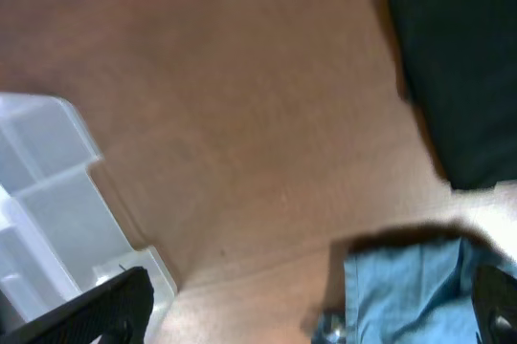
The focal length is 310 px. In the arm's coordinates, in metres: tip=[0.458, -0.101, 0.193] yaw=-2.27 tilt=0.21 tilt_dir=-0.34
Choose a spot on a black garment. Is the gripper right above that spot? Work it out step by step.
Black garment: pixel (505, 57)
Where the gripper would land: (317, 160)
Gap right in the picture: about 0.139 m
Gap up in the picture: about 0.087 m
Picture right, in the arm's axes = (cos(yaw), sin(yaw)) = (cos(-2.27), sin(-2.27)) = (-0.644, -0.765)
Picture up, in the arm's axes = (-sin(yaw), cos(yaw)) = (0.765, -0.644)
Move = gap right * picture right + gap up * picture up = 0.139 * (-0.644, -0.765) + 0.087 * (0.765, -0.644) = (-0.023, -0.162) m
Goal = tip + move = (0.458, -0.101) + (-0.023, -0.162) = (0.435, -0.263) m
Length of the move = sqrt((-0.023)^2 + (-0.162)^2) = 0.164 m
Lined up (within 0.02 m)? 0.164 >= 0.02, so no
